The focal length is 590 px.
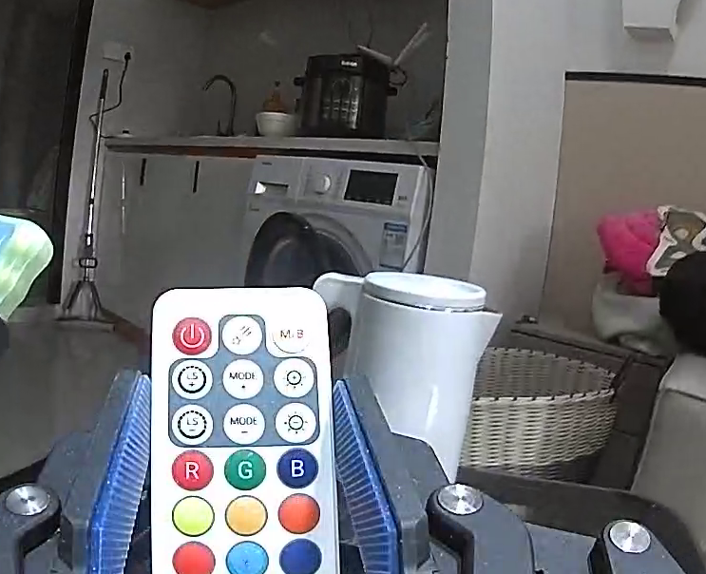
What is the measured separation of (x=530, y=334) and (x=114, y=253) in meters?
1.876

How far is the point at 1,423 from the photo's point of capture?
139.4 cm

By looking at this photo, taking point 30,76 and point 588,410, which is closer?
point 588,410

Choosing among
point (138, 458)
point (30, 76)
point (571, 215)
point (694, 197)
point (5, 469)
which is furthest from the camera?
point (30, 76)

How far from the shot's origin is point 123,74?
2484 millimetres

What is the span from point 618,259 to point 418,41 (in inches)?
34.89

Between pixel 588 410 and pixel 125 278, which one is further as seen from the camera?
pixel 125 278

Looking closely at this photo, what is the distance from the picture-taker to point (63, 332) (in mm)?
2333

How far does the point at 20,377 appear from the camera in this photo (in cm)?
174.4

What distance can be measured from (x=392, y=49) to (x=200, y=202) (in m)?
0.927

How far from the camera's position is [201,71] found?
110.00 inches

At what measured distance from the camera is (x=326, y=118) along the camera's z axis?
65.16 inches

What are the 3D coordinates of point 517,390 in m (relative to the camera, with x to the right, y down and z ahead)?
(0.389, 0.240, 1.315)

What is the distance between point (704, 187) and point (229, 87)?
2.134 m

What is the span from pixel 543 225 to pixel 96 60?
206.5 cm

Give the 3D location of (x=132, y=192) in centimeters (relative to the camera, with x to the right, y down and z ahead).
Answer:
(-94.8, -40.8, 237.5)

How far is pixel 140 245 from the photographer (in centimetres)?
233.6

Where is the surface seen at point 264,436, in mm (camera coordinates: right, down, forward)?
(-18, 31, 117)

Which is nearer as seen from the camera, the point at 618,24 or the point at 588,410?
the point at 588,410

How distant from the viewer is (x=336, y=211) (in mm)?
1507

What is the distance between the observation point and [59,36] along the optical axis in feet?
9.107

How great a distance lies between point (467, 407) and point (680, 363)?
0.622 meters

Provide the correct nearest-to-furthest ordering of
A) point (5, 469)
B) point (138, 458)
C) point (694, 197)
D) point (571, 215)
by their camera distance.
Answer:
point (138, 458) < point (5, 469) < point (694, 197) < point (571, 215)
